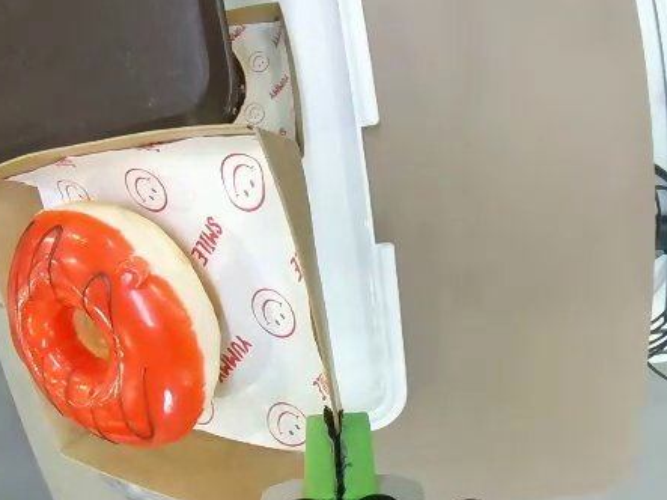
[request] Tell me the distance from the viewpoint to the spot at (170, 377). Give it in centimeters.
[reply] Estimated at 15.6cm.
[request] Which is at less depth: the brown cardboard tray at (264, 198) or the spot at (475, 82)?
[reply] The nearer one is the brown cardboard tray at (264, 198).
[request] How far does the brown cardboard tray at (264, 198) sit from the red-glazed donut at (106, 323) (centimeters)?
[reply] About 6.2cm, straight-line.
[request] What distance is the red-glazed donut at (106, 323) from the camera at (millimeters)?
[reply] 156mm from the camera.
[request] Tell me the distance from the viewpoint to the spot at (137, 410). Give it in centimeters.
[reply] That's 16.2cm.
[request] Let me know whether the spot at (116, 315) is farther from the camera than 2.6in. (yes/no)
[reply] yes
